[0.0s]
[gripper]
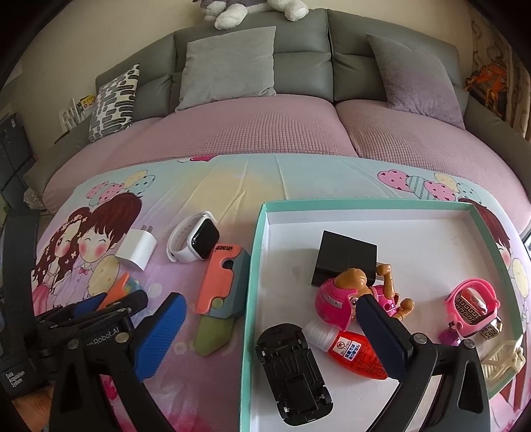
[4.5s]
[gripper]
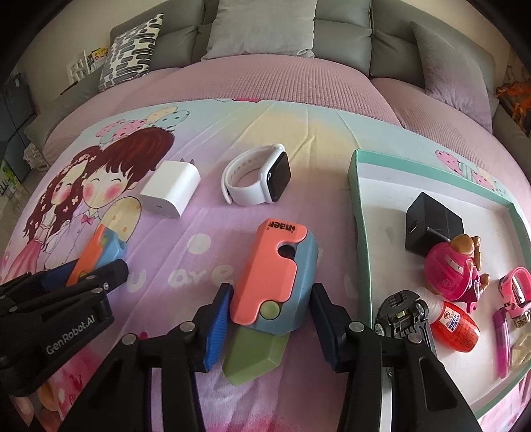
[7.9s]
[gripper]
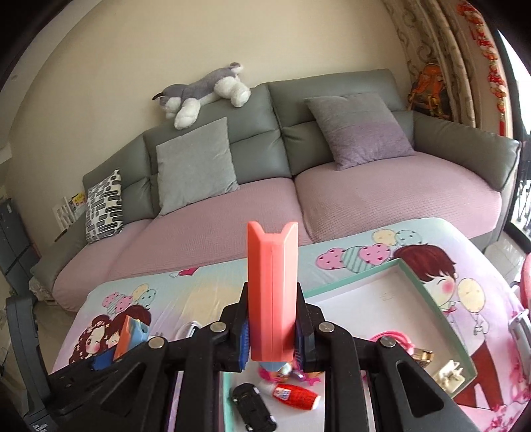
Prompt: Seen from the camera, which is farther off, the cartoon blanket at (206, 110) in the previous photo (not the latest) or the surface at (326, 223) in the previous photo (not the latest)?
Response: the cartoon blanket at (206, 110) in the previous photo (not the latest)

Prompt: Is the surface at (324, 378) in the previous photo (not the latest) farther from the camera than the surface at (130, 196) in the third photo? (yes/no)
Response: no

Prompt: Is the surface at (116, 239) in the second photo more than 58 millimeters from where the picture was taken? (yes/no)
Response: yes

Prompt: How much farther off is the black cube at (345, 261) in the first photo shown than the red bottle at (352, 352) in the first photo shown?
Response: 38 millimeters

